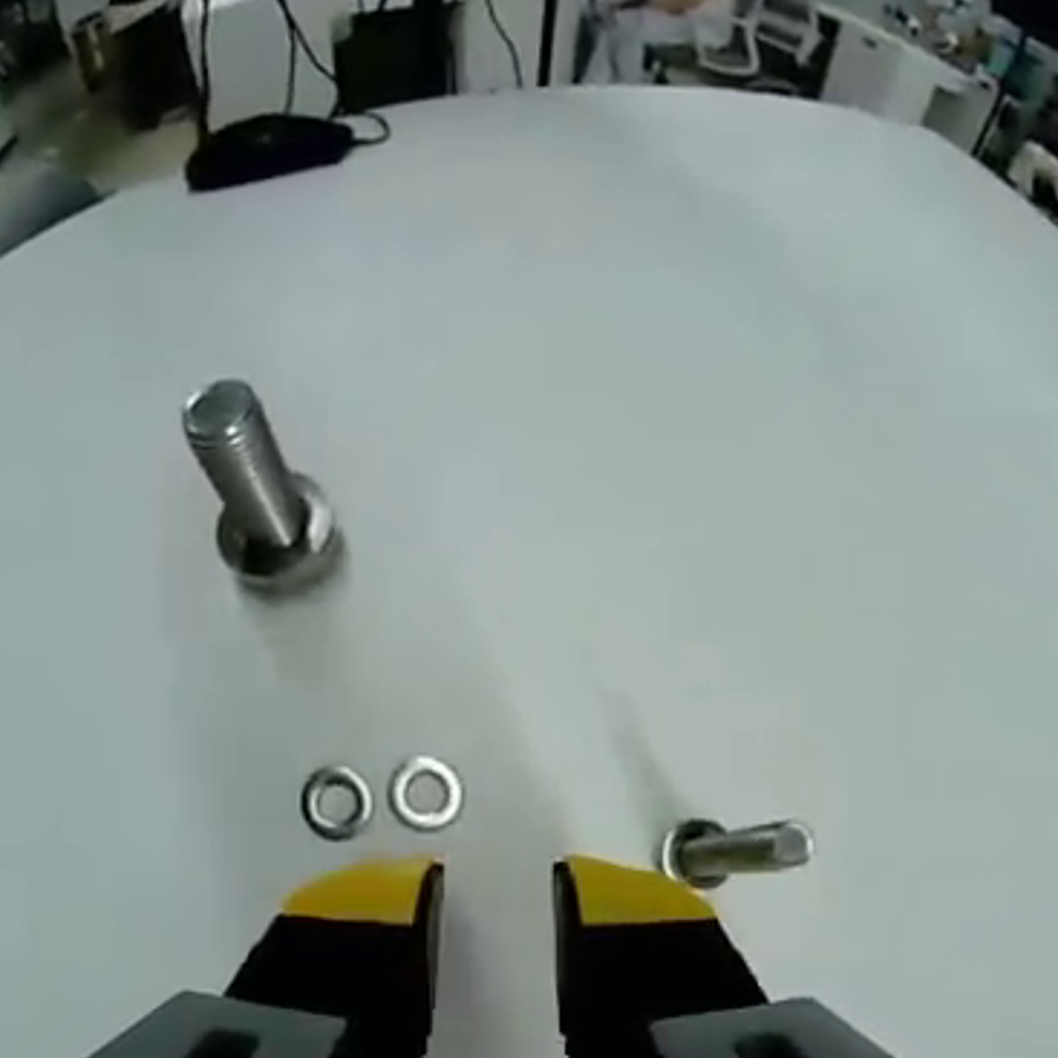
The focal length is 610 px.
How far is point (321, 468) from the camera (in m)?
0.198
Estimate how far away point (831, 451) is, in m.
0.202
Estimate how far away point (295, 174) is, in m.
0.306
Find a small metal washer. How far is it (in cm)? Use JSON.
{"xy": [410, 768], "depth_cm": 15.5}
